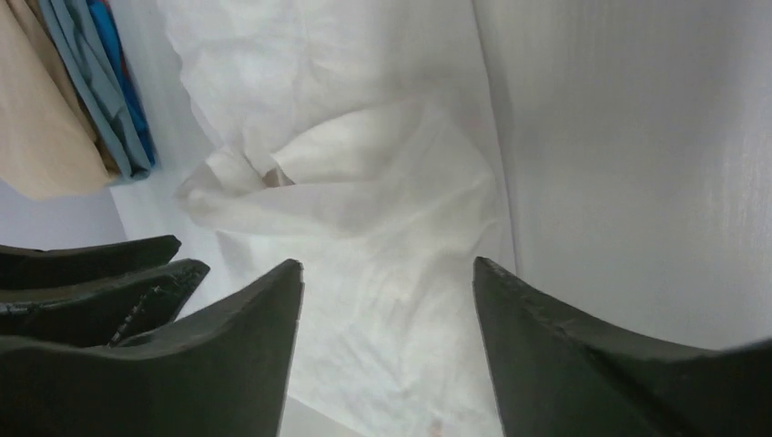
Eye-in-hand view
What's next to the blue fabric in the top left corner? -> A beige or tan folded fabric is next to it.
Along the line the hand is pointing, how far ahead of the fingertips does the point at pixel [36, 118] lie? -> roughly 21.9 cm
Horizontal alignment with the point at pixel [36, 118] requires moving which way, left or right? -> left
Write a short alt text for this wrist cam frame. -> A robot gripper hovers over a rumpled white cloth on a pale surface.
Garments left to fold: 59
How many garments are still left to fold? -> 59 garments
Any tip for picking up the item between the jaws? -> Pinch a raised fold gently.
